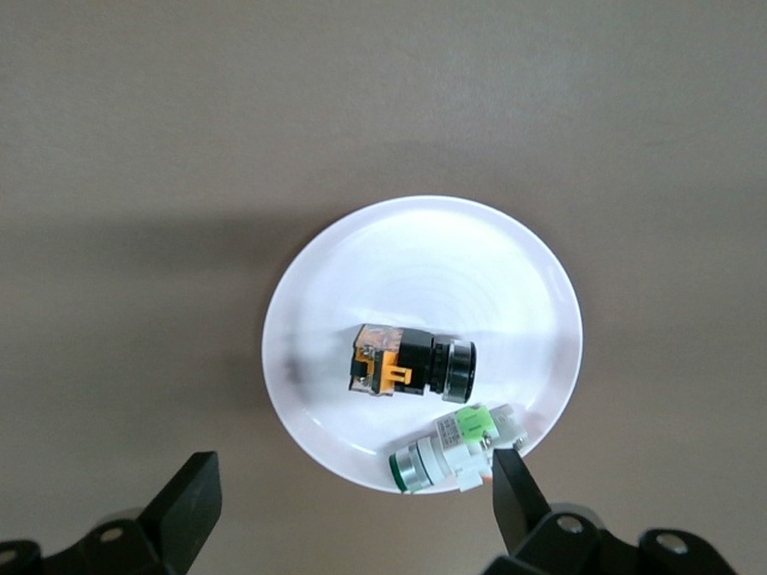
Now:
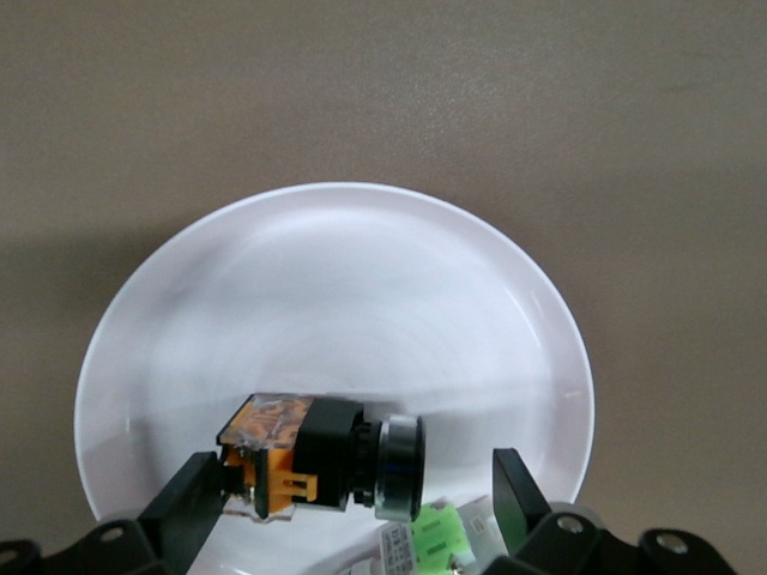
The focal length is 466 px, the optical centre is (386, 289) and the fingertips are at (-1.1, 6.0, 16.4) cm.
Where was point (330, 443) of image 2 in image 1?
[419, 351]
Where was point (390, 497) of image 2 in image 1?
[453, 387]
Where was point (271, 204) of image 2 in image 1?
[382, 208]
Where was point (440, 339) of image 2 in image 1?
[486, 296]
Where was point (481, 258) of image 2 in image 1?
[516, 246]
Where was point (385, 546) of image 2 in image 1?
[440, 429]
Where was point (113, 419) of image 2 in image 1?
[279, 333]
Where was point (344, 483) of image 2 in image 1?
[427, 375]
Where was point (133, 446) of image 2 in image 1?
[287, 350]
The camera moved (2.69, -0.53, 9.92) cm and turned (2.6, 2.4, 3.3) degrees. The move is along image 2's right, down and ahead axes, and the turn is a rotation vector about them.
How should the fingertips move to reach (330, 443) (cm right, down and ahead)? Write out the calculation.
Match in image 1: (419, 351)
Lens distortion: small
With the camera's turn undone = (419, 351) rotated by (-2.6, -2.4, -3.3) degrees = (404, 371)
Disparity in x = 404 - 330 = 74 px
Pixels from centre = 404 - 386 = 18 px
Depth = (focal length * move right - pixels from centre * move ahead) / disparity = (466 * 2.69 - 18 * 9.92) / 74 = (1253.54 - 178.56) / 74 = 1074.98 / 74 = 14.5 cm
Right of the camera = (x - centre x) * depth / focal length = (330 - 386) * 14.5 / 466 = -1.7 cm
Down from the camera = (y - centre y) * depth / focal length = (443 - 289) * 14.5 / 466 = 4.8 cm
Offset = (right, down, depth) - fingertips = (-1.7, 4.8, 14.5) - (-1.1, 6.0, 16.4) = (-0.6, -1.2, -1.9) cm
Between the fingers? maybe
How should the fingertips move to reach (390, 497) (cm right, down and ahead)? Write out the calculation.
Match in image 1: (453, 387)
Lens distortion: small
With the camera's turn undone = (453, 387) rotated by (-2.6, -2.4, -3.3) degrees = (440, 405)
Disparity in y = 405 - 497 = -92 px
Pixels from centre = 405 - 289 = 116 px
Depth = (focal length * move down - pixels from centre * move ahead) / disparity = (466 * (-0.53) - 116 * 9.92) / (-92) = (-246.98 - 1150.72) / (-92) = -1397.7 / (-92) = 15.2 cm
Right of the camera = (x - centre x) * depth / focal length = (390 - 386) * 15.2 / 466 = 0.1 cm
Down from the camera = (y - centre y) * depth / focal length = (497 - 289) * 15.2 / 466 = 6.8 cm
Offset = (right, down, depth) - fingertips = (0.1, 6.8, 15.2) - (-1.1, 6.0, 16.4) = (1.2, 0.8, -1.2) cm
Between the fingers? yes
